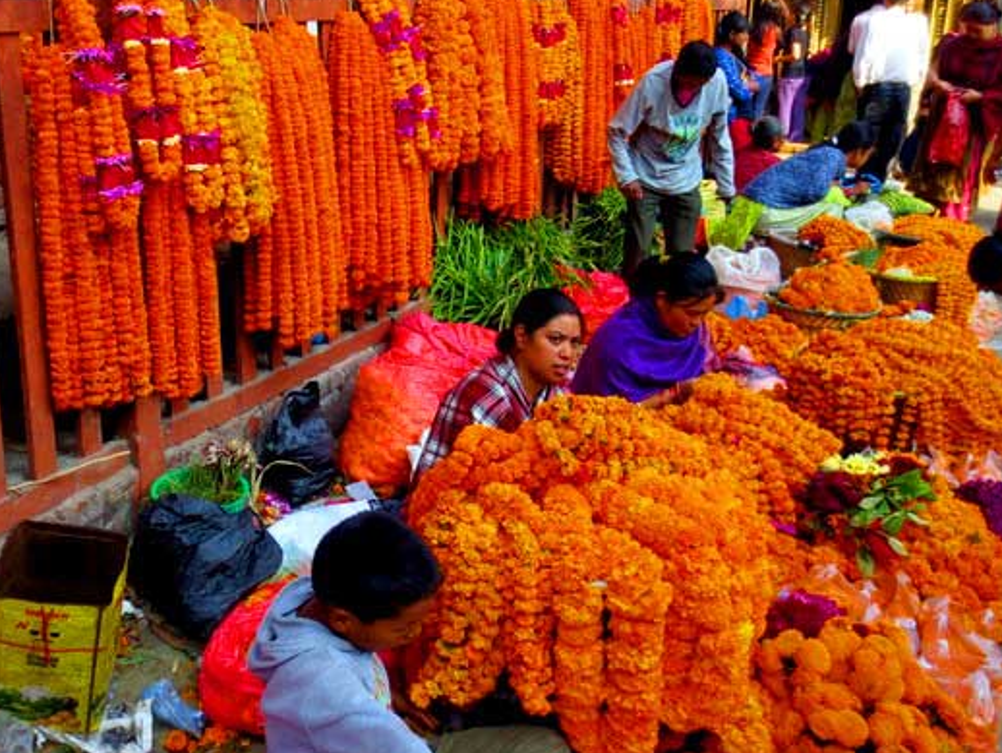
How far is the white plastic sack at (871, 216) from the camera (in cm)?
733.2
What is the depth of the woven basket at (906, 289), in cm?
613.3
